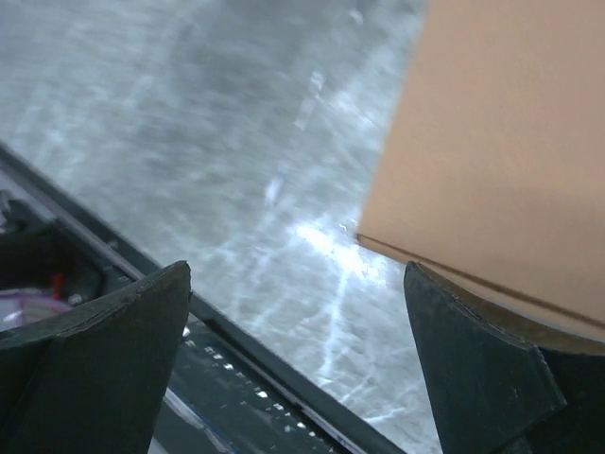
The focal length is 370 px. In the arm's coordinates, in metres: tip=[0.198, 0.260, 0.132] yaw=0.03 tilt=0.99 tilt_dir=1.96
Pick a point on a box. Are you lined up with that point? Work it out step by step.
Box: pixel (488, 191)
Spot straight below the gripper: (387, 255)
Error right in the picture ~ 0.066 m
Error up in the picture ~ 0.034 m
Picture right, in the arm's axes = (cos(yaw), sin(yaw)) = (cos(0.03), sin(0.03)) = (1.000, 0.030)
Picture up, in the arm's axes = (-sin(yaw), cos(yaw)) = (-0.030, 1.000)
Move = error right * picture right + error up * picture up = 0.066 * (1.000, 0.030) + 0.034 * (-0.030, 1.000) = (0.065, 0.036) m
Target = tip + move = (0.198, 0.260) + (0.065, 0.036) = (0.263, 0.296) m
Distance to move = sqrt(0.065**2 + 0.036**2) = 0.074 m
Lined up (within 0.02 m)? 0.074 >= 0.02, so no
